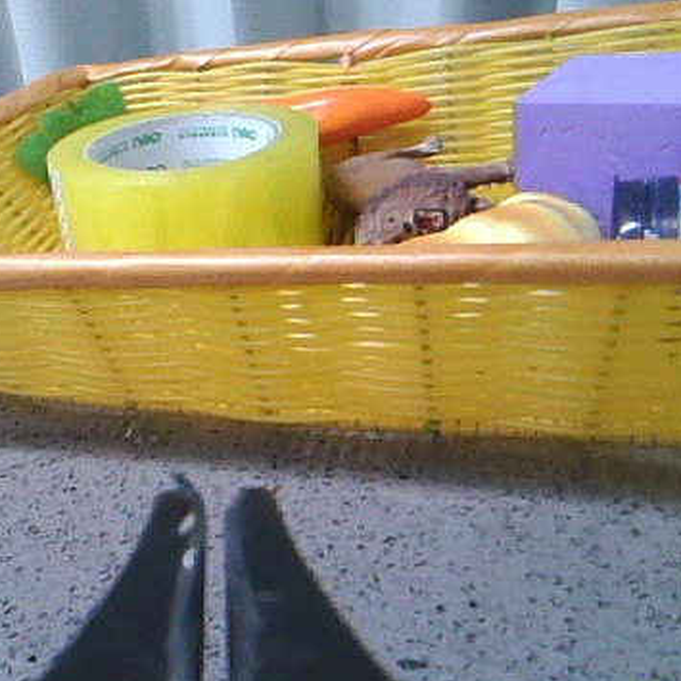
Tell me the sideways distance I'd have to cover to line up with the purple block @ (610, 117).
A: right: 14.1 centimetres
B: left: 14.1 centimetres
A
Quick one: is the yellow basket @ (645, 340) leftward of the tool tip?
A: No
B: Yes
A
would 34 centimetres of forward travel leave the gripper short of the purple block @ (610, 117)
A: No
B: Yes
A
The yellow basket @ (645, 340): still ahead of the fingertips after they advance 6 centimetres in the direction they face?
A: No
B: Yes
B
